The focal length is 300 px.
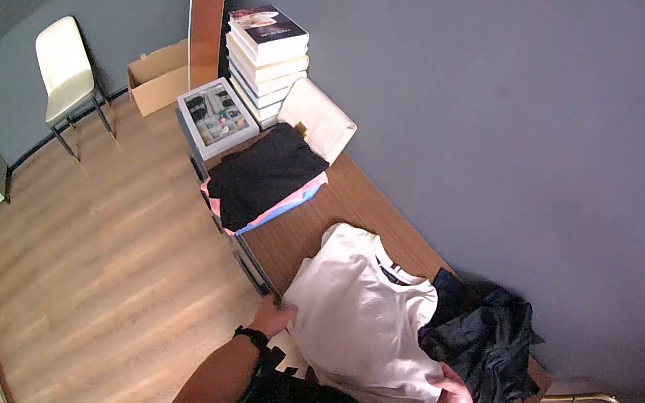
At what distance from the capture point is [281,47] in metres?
0.719

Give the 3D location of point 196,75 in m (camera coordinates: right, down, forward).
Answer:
(-0.732, -0.678, 1.447)

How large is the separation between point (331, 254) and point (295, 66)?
53.0 centimetres

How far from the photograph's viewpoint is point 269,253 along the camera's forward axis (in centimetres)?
74.0

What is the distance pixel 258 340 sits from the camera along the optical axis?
1.618ft

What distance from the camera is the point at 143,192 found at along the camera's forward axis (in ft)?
5.122

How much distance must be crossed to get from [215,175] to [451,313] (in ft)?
2.250

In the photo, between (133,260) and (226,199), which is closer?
(226,199)

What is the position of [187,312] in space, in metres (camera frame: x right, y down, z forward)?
(-0.648, 0.527, 1.225)

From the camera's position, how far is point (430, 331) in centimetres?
60.7

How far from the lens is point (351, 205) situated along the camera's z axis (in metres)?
0.808

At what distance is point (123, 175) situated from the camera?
1591mm

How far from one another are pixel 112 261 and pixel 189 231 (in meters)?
0.485

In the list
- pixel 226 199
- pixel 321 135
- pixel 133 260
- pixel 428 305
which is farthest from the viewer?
pixel 133 260

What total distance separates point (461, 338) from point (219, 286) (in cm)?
112.1

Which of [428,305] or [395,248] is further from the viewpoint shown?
[395,248]

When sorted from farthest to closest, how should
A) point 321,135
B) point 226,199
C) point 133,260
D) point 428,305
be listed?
point 133,260 > point 321,135 > point 226,199 > point 428,305

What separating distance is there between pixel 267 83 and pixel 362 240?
0.509 metres

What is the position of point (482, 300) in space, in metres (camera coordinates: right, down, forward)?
(0.379, 0.253, 0.618)

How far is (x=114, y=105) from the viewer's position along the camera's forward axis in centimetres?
165.7

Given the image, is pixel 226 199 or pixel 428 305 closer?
pixel 428 305

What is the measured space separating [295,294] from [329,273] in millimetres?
96

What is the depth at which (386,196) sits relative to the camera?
2.659 feet
